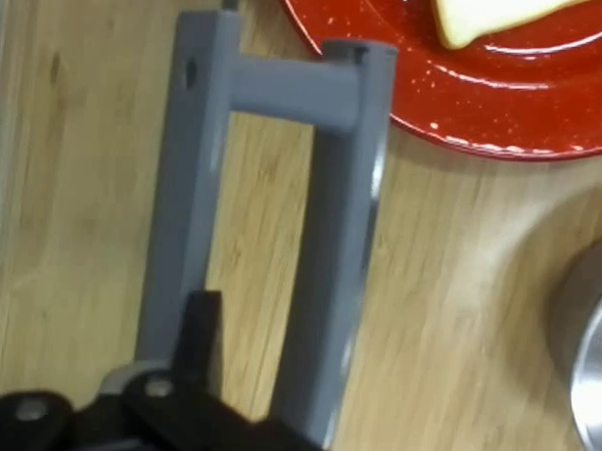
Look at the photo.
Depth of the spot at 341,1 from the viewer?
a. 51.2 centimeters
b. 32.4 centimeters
b
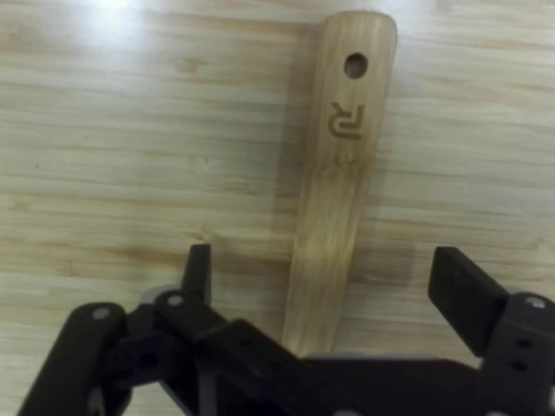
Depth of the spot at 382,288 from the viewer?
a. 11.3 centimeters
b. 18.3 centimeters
b
